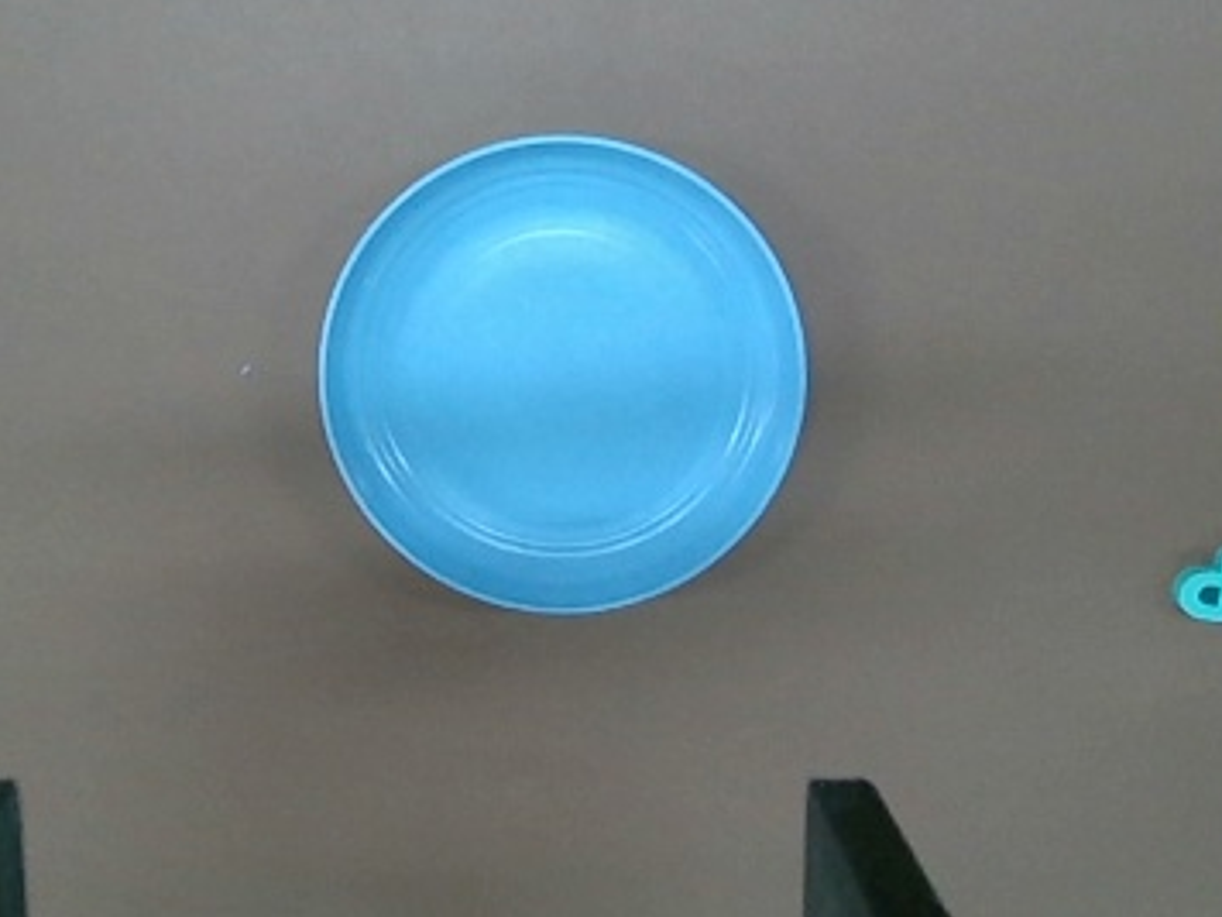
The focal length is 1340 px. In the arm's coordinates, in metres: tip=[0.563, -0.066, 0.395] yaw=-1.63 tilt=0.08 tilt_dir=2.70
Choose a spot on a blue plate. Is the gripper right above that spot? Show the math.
Blue plate: at (564, 334)
Where the gripper would land: (506, 302)
Offset right in the picture: about 0.024 m
Offset up in the picture: about -0.015 m
Picture right, in the arm's axes = (cos(yaw), sin(yaw)) = (cos(-1.63), sin(-1.63)) = (-0.059, -0.998)
Picture up, in the arm's axes = (-sin(yaw), cos(yaw)) = (0.998, -0.059)
Move = offset right * picture right + offset up * picture up = 0.024 * (-0.059, -0.998) + (-0.015) * (0.998, -0.059) = (-0.016, -0.023) m
Target = tip + move = (0.563, -0.066) + (-0.016, -0.023) = (0.547, -0.089) m
Distance to move = sqrt((-0.016)^2 + (-0.023)^2) = 0.028 m
Lined up (within 0.02 m)? 0.028 >= 0.02, so no
